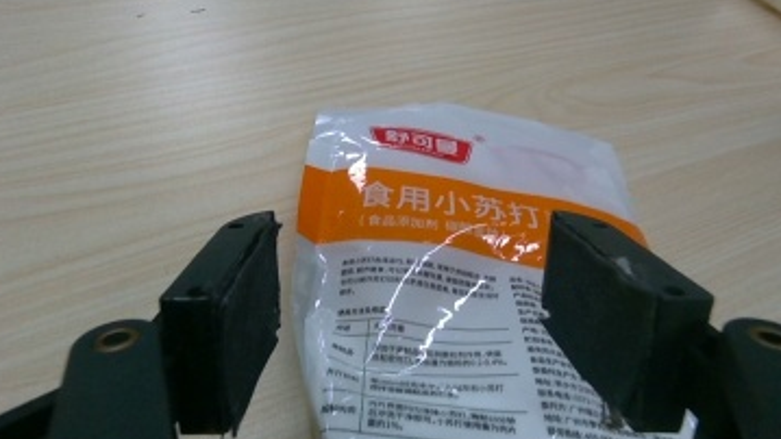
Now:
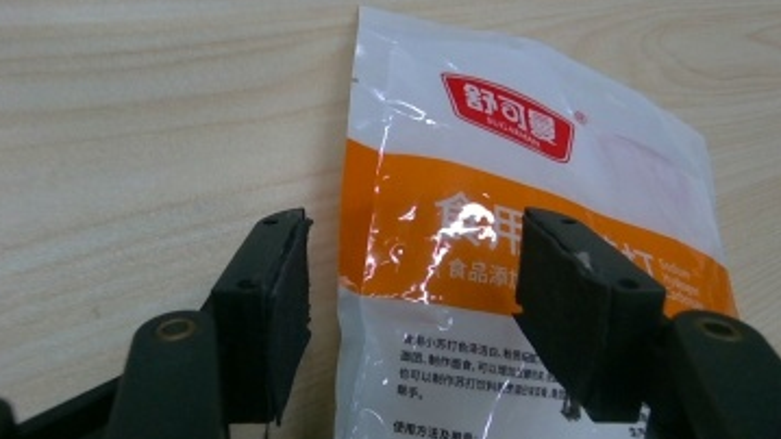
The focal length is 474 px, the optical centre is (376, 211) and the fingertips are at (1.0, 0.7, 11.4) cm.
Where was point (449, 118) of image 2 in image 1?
[374, 148]
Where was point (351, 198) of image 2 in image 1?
[306, 196]
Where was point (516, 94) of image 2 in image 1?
[425, 131]
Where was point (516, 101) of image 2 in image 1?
[425, 135]
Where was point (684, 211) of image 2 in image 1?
[579, 185]
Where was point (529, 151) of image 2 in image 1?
[434, 159]
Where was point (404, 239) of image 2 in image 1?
[344, 212]
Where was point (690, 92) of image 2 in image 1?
[596, 118]
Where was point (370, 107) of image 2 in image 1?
[321, 149]
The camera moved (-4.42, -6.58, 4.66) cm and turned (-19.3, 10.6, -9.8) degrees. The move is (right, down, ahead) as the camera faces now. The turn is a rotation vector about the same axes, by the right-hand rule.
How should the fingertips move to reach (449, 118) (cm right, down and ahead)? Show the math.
In image 1: (374, 148)
Lens distortion: small
Without the rotation = (374, 148) rotated by (19.3, -10.6, 9.8) degrees = (307, -39)
Disparity in y = -39 - 118 = -157 px
Pixels from centre = -39 - 211 = -250 px
Depth = (focal length · move down - pixels from centre · move ahead) / disparity = (474 · (-6.58) - (-250) · 4.66) / (-157) = (-3118.92 - (-1165)) / (-157) = -1953.92 / (-157) = 12.4 cm
Right of the camera = (x - centre x) · depth / focal length = (449 - 376) · 12.4 / 474 = 1.9 cm
Down from the camera = (y - centre y) · depth / focal length = (118 - 211) · 12.4 / 474 = -2.4 cm
Offset = (right, down, depth) - fingertips = (1.9, -2.4, 12.4) - (1.0, 0.7, 11.4) = (0.9, -3.1, 1.0) cm
Is that point where the fingertips would close? no
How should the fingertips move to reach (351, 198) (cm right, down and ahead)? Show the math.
In image 1: (306, 196)
Lens distortion: small
Without the rotation = (306, 196) rotated by (19.3, -10.6, 9.8) degrees = (222, 1)
Disparity in y = 1 - 198 = -197 px
Pixels from centre = 1 - 211 = -210 px
Depth = (focal length · move down - pixels from centre · move ahead) / disparity = (474 · (-6.58) - (-210) · 4.66) / (-197) = (-3118.92 - (-978.6)) / (-197) = -2140.32 / (-197) = 10.9 cm
Right of the camera = (x - centre x) · depth / focal length = (351 - 376) · 10.9 / 474 = -0.6 cm
Down from the camera = (y - centre y) · depth / focal length = (198 - 211) · 10.9 / 474 = -0.3 cm
Offset = (right, down, depth) - fingertips = (-0.6, -0.3, 10.9) - (1.0, 0.7, 11.4) = (-1.6, -1.0, -0.5) cm
Is that point where the fingertips would close? maybe
